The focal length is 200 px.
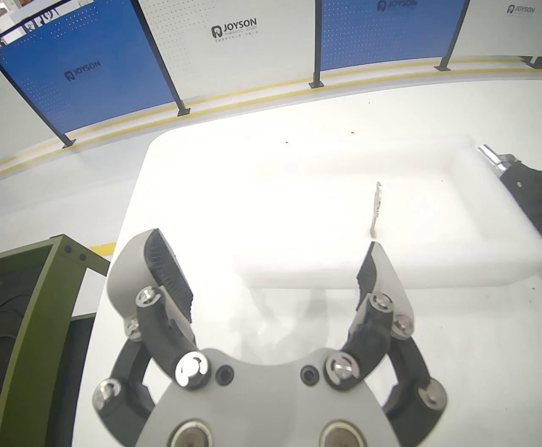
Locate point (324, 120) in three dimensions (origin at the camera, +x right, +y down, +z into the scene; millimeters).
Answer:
(99, -194, 345)

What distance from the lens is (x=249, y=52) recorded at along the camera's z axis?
187.0cm

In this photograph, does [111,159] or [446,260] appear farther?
[111,159]

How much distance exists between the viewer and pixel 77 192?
1796 mm

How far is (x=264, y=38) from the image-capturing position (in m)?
1.787

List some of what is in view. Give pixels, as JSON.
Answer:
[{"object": "key", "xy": [376, 206]}]

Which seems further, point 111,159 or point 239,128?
point 111,159

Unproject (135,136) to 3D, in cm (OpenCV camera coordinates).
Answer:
(-149.3, -108.0, 221.8)

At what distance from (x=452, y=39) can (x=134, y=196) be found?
3283 mm

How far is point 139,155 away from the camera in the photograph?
6.509ft

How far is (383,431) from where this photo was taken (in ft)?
0.147

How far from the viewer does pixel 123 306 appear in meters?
0.086

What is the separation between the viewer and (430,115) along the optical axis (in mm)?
322

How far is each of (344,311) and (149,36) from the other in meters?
2.599

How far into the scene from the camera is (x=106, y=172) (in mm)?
1903

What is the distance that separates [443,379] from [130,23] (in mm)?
2715

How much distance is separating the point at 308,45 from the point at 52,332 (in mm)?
2623

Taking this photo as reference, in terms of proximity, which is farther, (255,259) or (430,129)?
(430,129)
